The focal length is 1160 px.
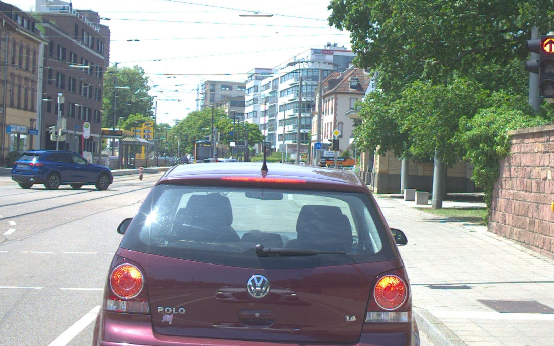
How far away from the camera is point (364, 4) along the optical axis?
2854 cm

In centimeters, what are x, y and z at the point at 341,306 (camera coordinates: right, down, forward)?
(30, 62, 540)

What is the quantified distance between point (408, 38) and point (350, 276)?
2503 centimetres

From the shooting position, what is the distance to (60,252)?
17.4 metres

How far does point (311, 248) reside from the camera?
230 inches

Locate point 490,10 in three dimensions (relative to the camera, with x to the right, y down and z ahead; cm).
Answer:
(516, -389, 2804)

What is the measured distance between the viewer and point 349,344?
539 cm

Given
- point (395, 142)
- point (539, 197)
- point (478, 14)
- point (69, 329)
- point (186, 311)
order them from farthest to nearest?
point (395, 142), point (478, 14), point (539, 197), point (69, 329), point (186, 311)

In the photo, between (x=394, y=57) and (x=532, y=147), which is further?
(x=394, y=57)

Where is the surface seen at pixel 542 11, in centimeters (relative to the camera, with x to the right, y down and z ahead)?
(535, -323, 2339)

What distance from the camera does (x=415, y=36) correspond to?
86.6 ft

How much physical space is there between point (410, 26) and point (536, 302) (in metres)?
15.4

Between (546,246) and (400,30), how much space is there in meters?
10.4

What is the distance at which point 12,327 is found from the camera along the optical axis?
9.88 metres

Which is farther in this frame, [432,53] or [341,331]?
[432,53]

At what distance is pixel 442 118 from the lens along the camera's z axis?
1542 inches

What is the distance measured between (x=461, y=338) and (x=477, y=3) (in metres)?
18.8

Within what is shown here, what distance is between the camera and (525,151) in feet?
69.6

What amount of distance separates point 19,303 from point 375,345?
681cm

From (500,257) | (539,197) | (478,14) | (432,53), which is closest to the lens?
(500,257)

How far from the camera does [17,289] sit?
41.5ft

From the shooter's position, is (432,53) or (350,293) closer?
(350,293)

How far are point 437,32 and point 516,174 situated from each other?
5437 millimetres
